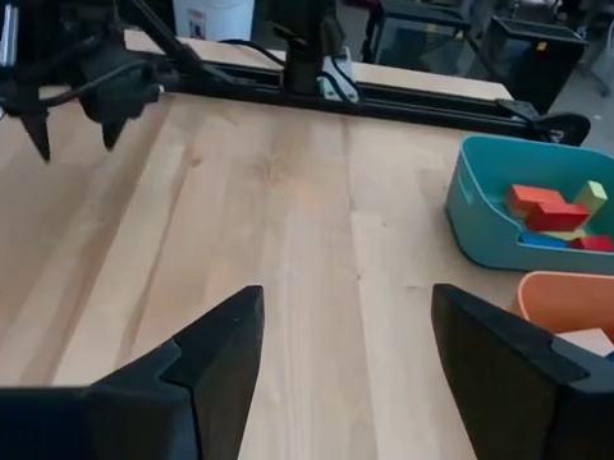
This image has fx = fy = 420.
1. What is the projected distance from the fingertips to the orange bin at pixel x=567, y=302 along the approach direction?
Around 20.8 centimeters forward.
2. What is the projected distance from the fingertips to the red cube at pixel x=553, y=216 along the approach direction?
Around 32.8 centimeters forward.
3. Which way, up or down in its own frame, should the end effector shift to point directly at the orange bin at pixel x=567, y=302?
Shift down.
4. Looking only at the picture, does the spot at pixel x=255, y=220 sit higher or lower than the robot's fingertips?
The spot at pixel x=255, y=220 is higher in the picture.
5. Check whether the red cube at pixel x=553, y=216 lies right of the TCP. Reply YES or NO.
YES.
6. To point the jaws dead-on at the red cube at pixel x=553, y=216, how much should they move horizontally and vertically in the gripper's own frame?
Shift 25.5 centimeters right and 8.5 centimeters down.
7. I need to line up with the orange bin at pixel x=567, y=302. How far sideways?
Close to 20.8 centimeters right.
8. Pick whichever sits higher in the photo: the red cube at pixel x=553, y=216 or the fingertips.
In the photo, the red cube at pixel x=553, y=216 appears higher than the fingertips.
